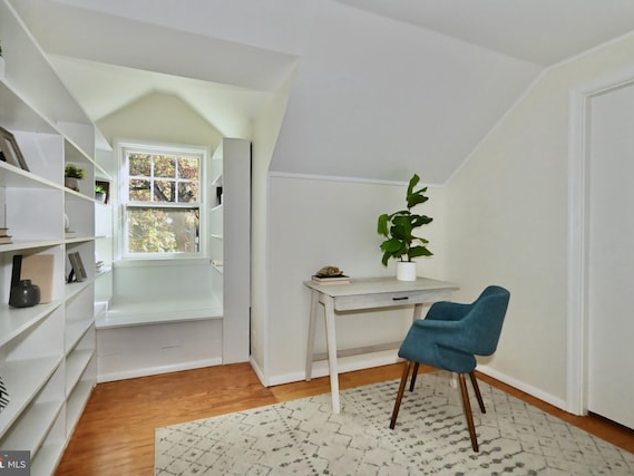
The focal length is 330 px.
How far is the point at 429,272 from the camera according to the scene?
3283mm

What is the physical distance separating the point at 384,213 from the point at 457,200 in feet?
2.45

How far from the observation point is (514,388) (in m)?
2.64

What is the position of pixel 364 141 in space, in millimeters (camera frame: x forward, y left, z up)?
(2621, -380, 777)

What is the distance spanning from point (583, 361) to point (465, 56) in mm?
2207

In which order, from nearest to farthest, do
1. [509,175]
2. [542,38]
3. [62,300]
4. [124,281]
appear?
1. [62,300]
2. [542,38]
3. [509,175]
4. [124,281]

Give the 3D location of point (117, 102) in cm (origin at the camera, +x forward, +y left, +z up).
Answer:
(318, 197, 134)

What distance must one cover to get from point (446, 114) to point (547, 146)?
0.75 metres

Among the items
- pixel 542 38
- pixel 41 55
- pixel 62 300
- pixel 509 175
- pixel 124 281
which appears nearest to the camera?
pixel 41 55

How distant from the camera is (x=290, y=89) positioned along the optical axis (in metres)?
2.11

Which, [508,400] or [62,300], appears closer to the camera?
[62,300]

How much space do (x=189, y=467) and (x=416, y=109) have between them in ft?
8.89

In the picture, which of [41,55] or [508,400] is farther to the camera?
[508,400]

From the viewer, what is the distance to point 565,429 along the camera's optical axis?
2.07m

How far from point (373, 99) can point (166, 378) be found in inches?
109

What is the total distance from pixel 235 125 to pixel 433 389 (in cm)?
311

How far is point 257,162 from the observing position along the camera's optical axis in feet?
9.42

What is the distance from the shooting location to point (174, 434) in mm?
1966

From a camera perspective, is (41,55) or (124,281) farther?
(124,281)

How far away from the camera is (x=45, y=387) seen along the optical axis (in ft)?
5.67

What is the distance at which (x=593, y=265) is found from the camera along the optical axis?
88.2 inches

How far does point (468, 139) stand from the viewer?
2.88m

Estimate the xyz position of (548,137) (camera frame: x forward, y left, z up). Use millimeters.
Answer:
(2415, -1684, 731)
